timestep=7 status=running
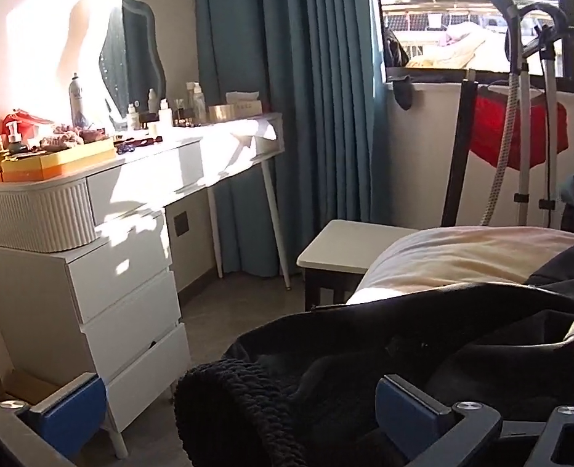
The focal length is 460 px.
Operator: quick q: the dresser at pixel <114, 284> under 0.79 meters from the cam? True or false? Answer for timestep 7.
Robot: False
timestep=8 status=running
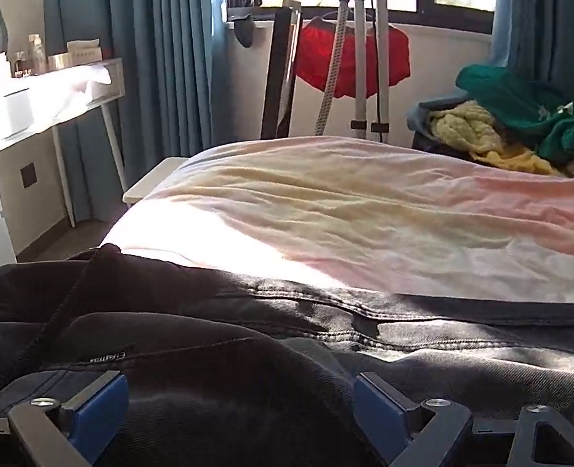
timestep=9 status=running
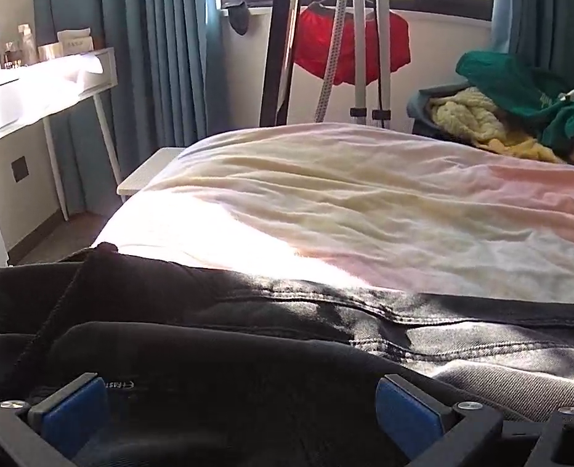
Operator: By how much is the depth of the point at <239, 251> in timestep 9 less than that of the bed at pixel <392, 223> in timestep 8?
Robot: 0.113 meters
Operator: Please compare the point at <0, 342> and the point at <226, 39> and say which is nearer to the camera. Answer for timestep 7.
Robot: The point at <0, 342>
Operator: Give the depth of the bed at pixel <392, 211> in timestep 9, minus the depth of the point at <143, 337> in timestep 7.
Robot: -0.640 meters
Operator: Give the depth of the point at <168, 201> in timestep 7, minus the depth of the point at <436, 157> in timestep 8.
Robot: 0.534 meters
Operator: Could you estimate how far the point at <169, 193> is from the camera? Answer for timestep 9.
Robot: 0.537 meters
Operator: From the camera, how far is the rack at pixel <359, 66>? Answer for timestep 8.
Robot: 1.338 meters
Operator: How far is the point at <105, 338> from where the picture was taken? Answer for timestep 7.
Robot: 1.020 meters
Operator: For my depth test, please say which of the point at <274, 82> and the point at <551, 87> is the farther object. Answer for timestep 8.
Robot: The point at <551, 87>
